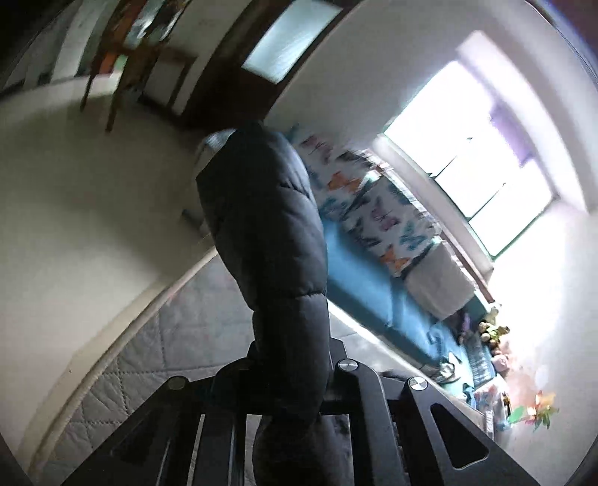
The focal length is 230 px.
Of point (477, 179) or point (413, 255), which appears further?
point (477, 179)

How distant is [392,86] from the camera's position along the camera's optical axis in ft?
4.231

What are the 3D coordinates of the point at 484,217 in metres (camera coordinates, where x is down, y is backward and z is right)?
(-0.543, -2.173, 2.329)

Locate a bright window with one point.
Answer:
(478, 149)

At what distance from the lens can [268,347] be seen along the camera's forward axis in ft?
0.229

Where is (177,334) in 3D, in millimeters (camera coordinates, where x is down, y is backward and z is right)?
(96, -257, -156)

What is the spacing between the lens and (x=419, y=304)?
1.613 metres

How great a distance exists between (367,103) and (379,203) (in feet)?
2.695

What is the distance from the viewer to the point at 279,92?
5.321 ft

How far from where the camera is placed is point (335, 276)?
117.3cm

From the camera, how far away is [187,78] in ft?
5.379

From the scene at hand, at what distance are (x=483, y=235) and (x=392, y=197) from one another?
1904 mm

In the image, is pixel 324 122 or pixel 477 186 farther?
pixel 477 186

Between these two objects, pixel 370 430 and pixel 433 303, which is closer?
pixel 370 430

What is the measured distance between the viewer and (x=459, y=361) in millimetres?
1454

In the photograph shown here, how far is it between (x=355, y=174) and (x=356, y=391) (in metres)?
1.625

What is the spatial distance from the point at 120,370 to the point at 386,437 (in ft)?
0.909

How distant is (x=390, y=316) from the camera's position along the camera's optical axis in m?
1.262
